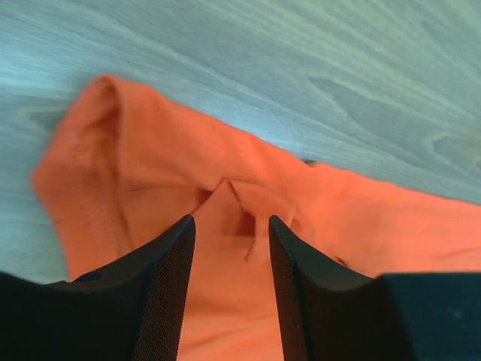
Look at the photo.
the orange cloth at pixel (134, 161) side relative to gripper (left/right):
left
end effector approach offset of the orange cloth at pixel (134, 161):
3.2 cm
